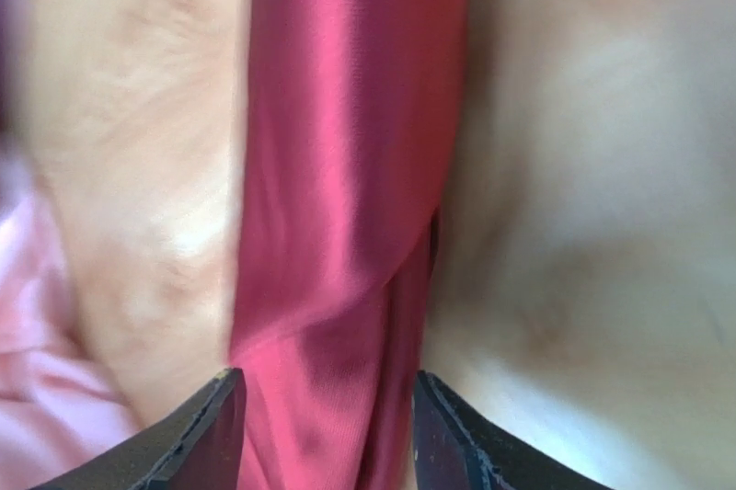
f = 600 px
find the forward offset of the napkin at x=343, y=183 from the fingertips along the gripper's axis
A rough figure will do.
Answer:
0.03 metres along the approach axis.
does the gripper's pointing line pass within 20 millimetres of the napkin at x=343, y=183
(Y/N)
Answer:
N
